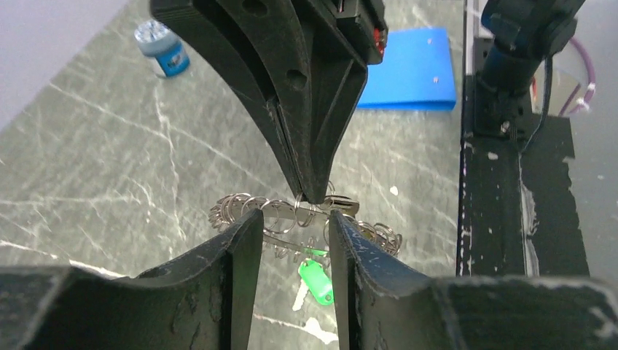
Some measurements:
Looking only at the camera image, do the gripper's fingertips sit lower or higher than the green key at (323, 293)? higher
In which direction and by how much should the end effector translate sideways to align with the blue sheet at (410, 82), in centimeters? 14.8 centimeters right
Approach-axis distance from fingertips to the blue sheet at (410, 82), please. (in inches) approximately 12.1 inches
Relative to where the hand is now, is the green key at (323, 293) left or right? right
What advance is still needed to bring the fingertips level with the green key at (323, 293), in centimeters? approximately 2.6 centimeters
